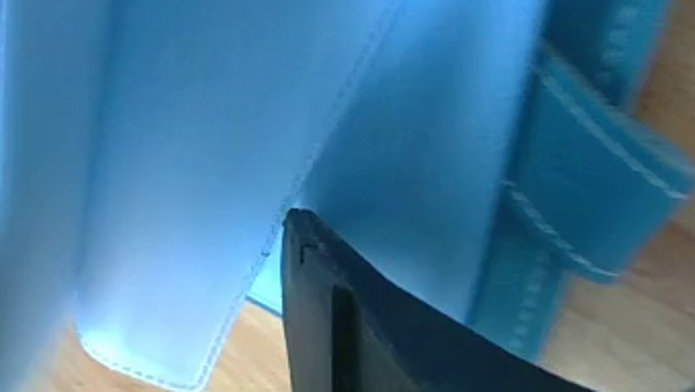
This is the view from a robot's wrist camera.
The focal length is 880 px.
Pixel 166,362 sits 159 mm from the camera.
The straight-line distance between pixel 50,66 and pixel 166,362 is 67 mm.
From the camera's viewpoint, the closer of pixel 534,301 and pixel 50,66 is pixel 50,66.
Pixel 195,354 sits 159 mm from the camera.
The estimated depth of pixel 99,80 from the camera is 128 mm.
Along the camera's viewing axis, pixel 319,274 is 113 mm out.
